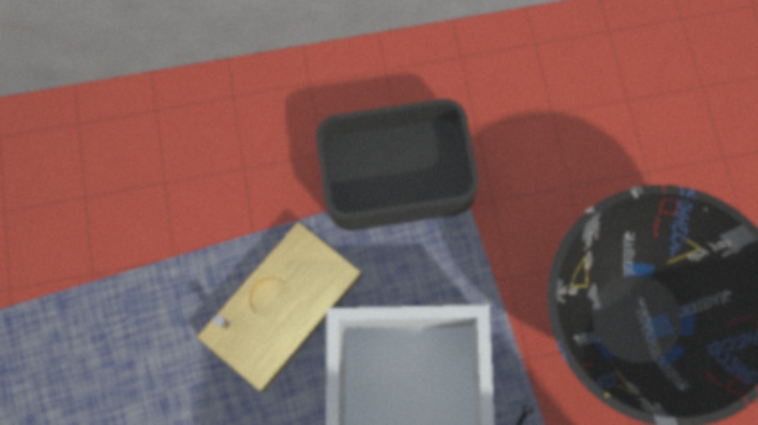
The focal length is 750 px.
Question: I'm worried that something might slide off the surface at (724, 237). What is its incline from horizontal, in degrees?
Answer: 68 deg

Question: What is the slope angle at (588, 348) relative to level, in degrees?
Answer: 56 deg

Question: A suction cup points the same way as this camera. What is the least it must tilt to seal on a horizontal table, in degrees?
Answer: 16 deg

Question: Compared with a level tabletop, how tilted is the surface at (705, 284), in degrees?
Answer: 56 deg

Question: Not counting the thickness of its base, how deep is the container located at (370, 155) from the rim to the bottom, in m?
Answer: 0.024 m

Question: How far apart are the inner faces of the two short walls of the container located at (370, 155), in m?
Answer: 0.085 m

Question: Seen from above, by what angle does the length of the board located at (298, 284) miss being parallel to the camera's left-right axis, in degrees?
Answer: 50 deg

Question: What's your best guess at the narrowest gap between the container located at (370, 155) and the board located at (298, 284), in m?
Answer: 0.014 m

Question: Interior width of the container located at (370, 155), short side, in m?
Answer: 0.059 m

